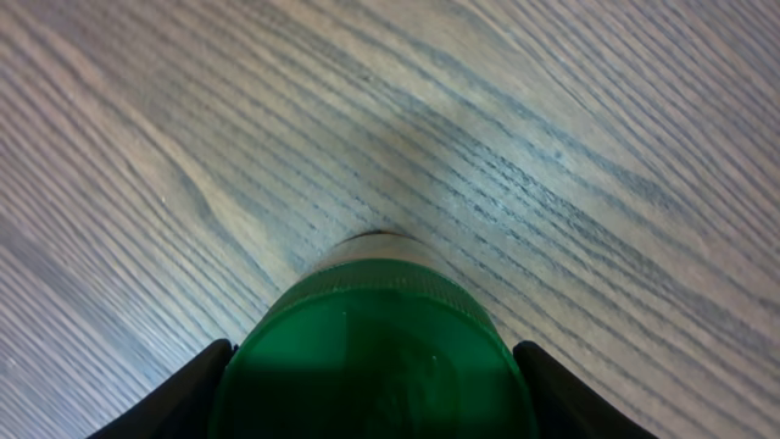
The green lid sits 0.07 m from the camera.
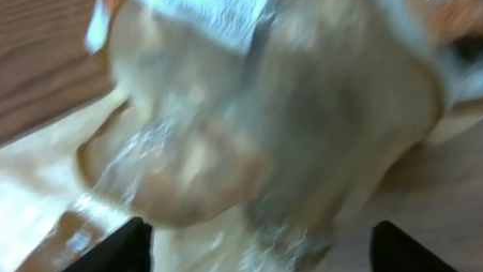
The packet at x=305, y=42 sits 0.13 m from the camera.
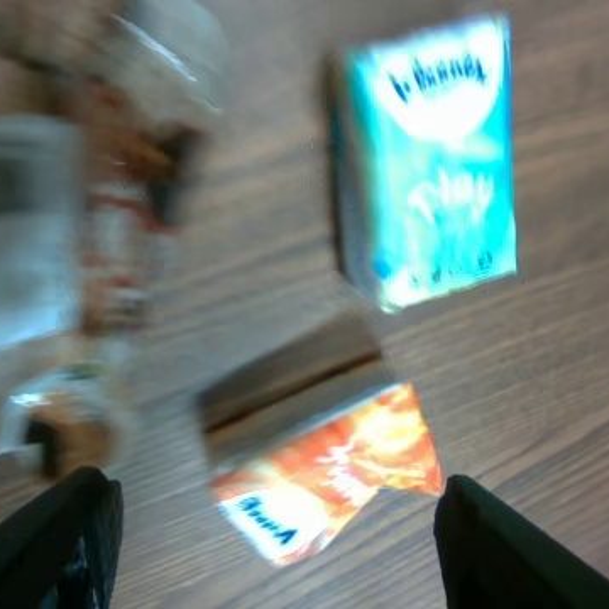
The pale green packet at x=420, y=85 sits 0.14 m from the camera.
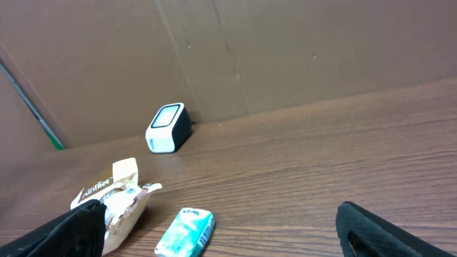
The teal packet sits 0.29 m from the camera.
